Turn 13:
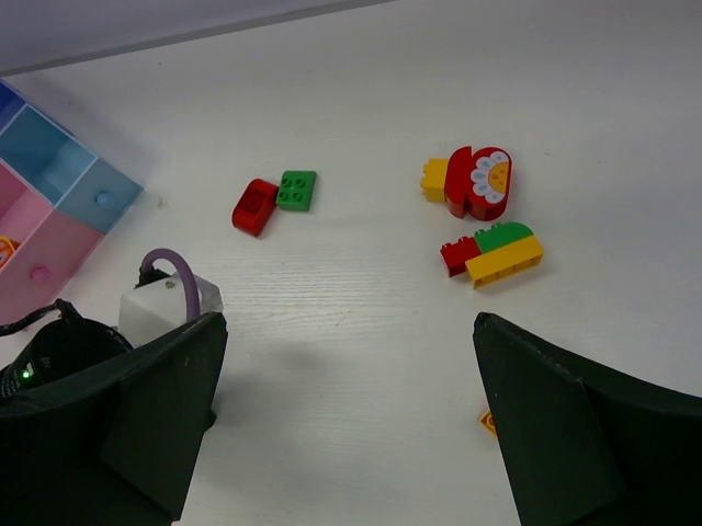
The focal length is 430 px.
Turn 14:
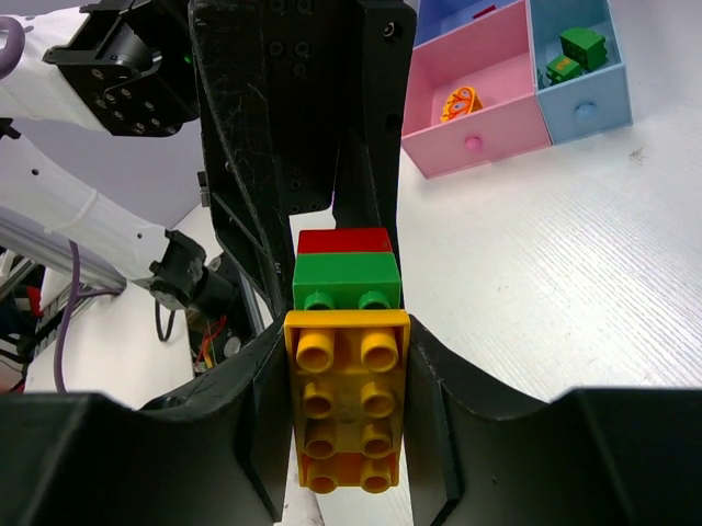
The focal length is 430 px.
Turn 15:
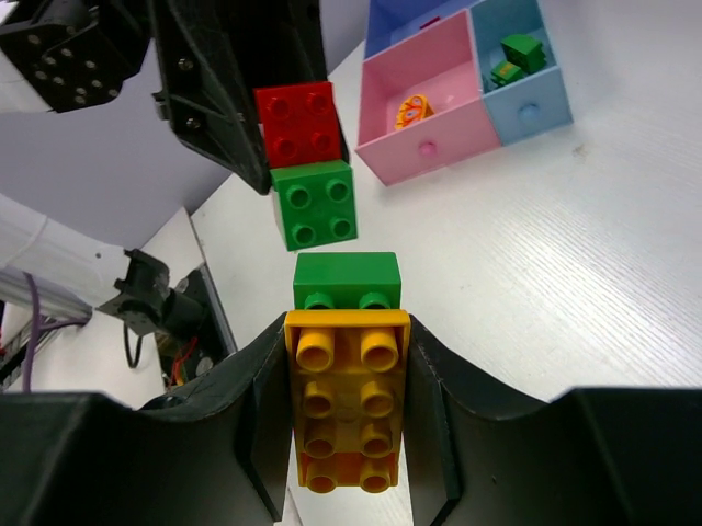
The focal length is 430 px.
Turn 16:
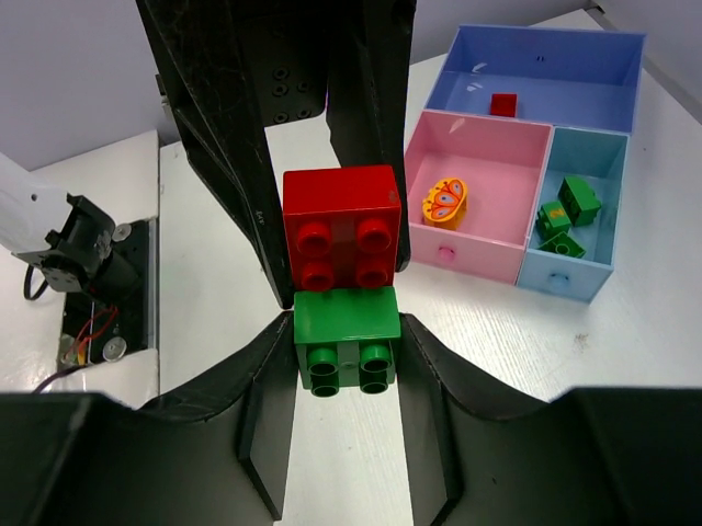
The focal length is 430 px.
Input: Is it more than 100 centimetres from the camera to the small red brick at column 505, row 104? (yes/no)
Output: No.
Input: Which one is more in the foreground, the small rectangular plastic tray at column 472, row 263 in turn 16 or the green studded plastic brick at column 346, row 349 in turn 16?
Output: The green studded plastic brick.
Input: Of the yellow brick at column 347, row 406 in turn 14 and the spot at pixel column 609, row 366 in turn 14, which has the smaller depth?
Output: The yellow brick at column 347, row 406 in turn 14.
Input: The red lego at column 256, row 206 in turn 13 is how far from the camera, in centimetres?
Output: 46.4 centimetres.
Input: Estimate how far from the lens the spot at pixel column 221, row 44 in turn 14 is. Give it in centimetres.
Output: 13.7 centimetres.
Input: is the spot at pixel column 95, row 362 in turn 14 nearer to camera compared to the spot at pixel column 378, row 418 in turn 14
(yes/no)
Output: No.
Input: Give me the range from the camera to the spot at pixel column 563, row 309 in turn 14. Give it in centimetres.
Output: 37.2 centimetres.
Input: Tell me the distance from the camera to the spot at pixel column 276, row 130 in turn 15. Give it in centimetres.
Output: 17.7 centimetres.
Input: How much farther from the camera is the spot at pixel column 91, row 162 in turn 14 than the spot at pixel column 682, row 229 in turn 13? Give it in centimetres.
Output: 35.7 centimetres.
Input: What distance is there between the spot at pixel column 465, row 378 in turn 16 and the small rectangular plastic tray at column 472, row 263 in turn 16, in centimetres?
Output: 38.0 centimetres.
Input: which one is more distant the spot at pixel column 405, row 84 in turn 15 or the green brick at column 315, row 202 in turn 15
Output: The spot at pixel column 405, row 84 in turn 15.
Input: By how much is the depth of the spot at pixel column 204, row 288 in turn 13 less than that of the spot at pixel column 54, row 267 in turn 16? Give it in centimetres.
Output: 11.3 centimetres.
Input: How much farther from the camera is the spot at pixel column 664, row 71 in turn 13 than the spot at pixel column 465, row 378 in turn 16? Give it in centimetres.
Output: 33.3 centimetres.
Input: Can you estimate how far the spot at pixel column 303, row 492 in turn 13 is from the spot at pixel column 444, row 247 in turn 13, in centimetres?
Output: 25.1 centimetres.
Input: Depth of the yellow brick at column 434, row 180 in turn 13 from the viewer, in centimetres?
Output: 41.0 centimetres.
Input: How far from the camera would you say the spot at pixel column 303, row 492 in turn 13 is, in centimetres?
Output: 37.9 centimetres.
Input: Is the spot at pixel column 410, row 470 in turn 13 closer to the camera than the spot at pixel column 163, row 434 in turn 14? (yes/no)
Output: No.
